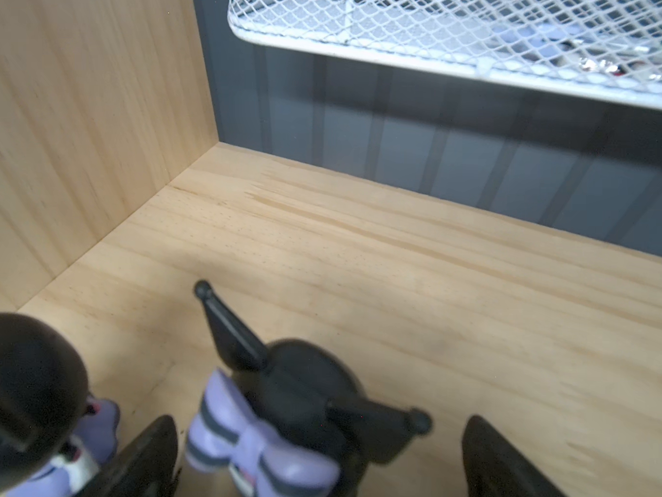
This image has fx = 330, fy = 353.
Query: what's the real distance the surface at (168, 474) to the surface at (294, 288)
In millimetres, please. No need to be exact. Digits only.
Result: 76
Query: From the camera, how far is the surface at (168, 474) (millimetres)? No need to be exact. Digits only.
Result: 82
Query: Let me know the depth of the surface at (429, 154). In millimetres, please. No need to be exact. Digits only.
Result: 304
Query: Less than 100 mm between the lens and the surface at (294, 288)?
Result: no
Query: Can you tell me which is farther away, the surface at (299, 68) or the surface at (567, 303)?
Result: surface at (299, 68)
